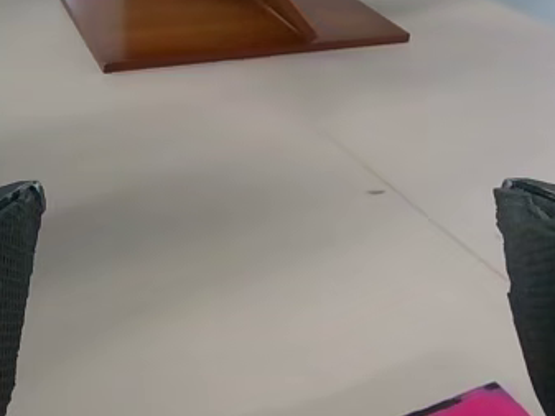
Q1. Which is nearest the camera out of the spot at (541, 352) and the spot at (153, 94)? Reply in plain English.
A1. Between the spot at (541, 352) and the spot at (153, 94), the lens is nearest to the spot at (541, 352).

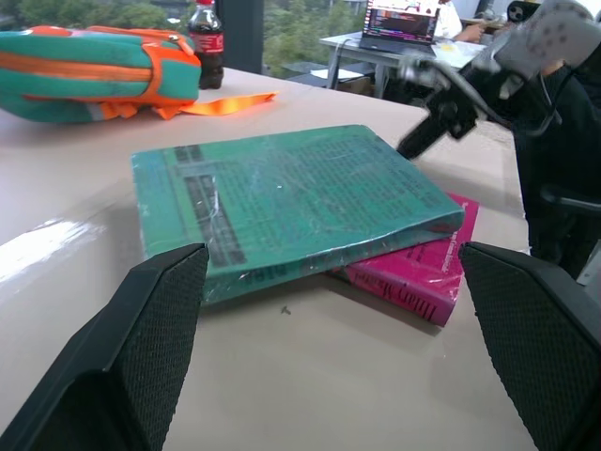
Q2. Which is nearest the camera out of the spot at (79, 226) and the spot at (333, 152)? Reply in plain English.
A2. Between the spot at (79, 226) and the spot at (333, 152), the lens is nearest to the spot at (79, 226).

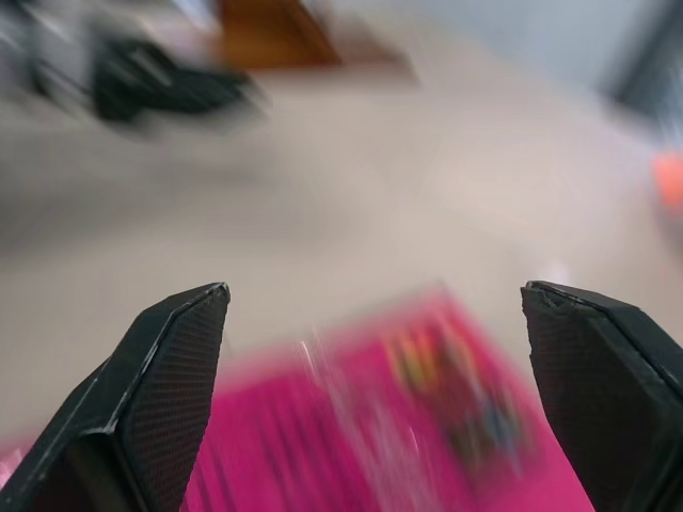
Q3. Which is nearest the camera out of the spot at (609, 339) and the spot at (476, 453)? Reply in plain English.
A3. Between the spot at (609, 339) and the spot at (476, 453), the lens is nearest to the spot at (609, 339).

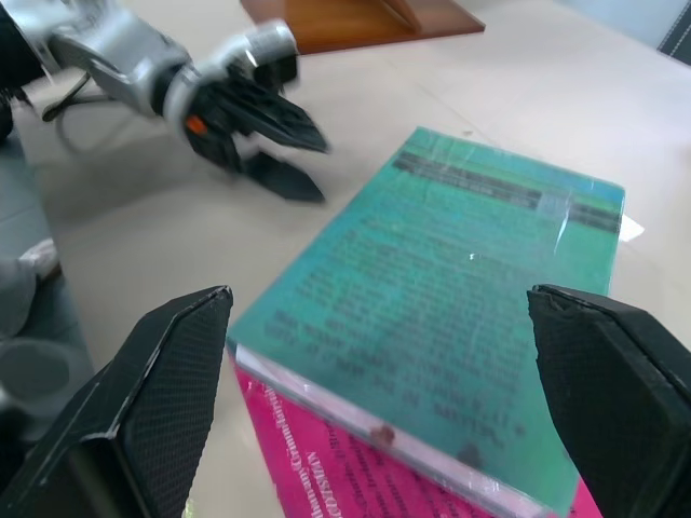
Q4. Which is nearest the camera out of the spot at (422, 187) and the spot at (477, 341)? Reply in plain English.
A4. Between the spot at (422, 187) and the spot at (477, 341), the lens is nearest to the spot at (477, 341).

